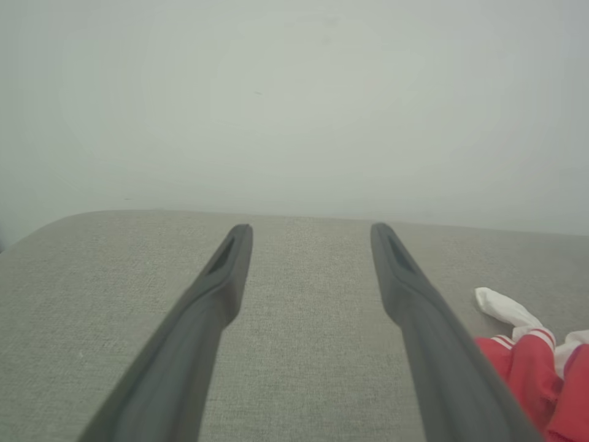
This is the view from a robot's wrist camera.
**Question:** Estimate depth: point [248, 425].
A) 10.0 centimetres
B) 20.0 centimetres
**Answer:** B

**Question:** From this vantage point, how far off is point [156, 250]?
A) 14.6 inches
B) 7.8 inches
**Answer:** A

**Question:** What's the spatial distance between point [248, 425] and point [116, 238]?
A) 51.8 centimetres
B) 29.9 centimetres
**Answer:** B

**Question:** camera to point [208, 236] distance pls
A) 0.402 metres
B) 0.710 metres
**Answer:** A

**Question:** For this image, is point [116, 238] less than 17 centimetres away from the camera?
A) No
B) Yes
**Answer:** A

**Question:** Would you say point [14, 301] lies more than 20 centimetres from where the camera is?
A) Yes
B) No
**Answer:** A

